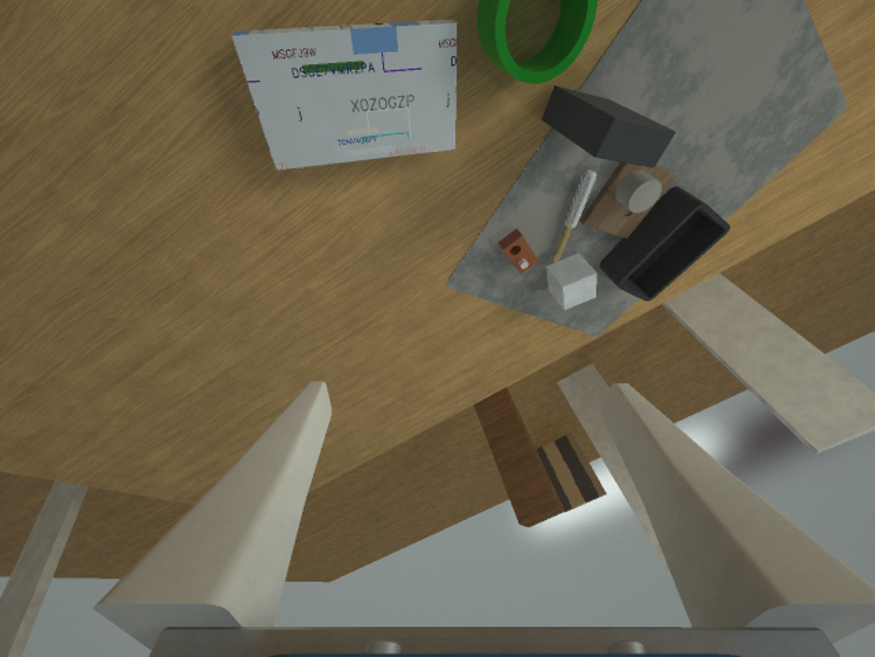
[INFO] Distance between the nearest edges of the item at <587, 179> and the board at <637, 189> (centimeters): 1.2
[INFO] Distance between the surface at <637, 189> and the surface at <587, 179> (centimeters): 6.6
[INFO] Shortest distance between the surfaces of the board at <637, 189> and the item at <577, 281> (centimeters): 4.7
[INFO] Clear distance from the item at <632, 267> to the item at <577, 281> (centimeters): 3.7
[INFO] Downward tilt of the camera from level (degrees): 42
